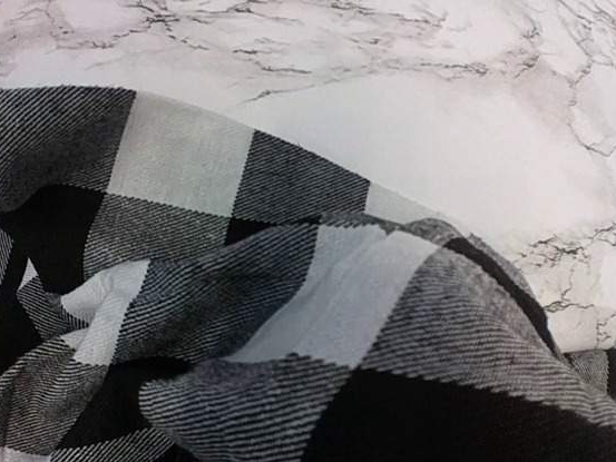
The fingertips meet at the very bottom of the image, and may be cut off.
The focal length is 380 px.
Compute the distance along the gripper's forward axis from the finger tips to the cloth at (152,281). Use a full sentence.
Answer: The gripper's remaining advance to be level with the cloth at (152,281) is 16 millimetres.
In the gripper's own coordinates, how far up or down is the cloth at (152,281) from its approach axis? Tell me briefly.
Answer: It's 46 millimetres up in the gripper's frame.
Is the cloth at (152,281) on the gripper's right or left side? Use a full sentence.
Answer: From the hand's current position, the cloth at (152,281) is to the left.
